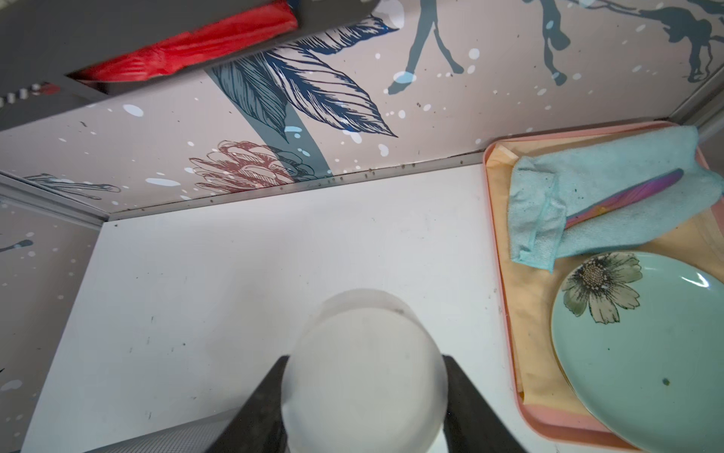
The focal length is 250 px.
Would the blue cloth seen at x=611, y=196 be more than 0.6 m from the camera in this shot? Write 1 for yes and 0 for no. 0
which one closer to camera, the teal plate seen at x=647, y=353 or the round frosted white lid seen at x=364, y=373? Pretty sure it's the round frosted white lid.
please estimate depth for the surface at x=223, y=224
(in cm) Depth: 52.4 cm.
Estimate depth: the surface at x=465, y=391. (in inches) The surface at x=465, y=391 sits about 2.9 in away.
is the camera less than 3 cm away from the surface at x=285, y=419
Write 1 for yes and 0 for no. 0
